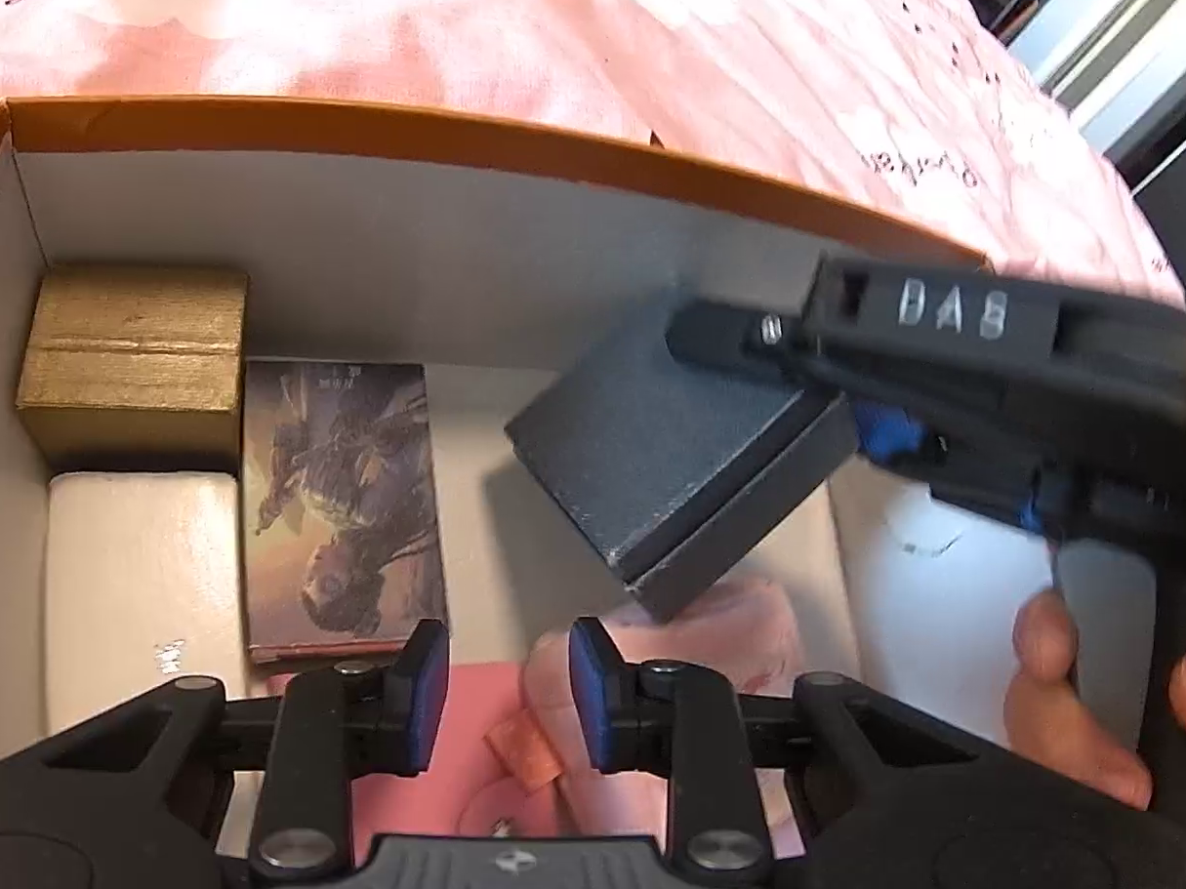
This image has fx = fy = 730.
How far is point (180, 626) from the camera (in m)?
0.17
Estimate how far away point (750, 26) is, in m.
0.48
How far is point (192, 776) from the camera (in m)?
0.07
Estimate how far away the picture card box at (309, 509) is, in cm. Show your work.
Real size ≈ 5.6 cm
Endpoints: (240, 513), (435, 503)
Apparent size = √((435 - 240)² + (513 - 503)²) = 195 px
Depth = focal length × real size / apparent size = 730 × 5.6 / 195 = 21.0 cm
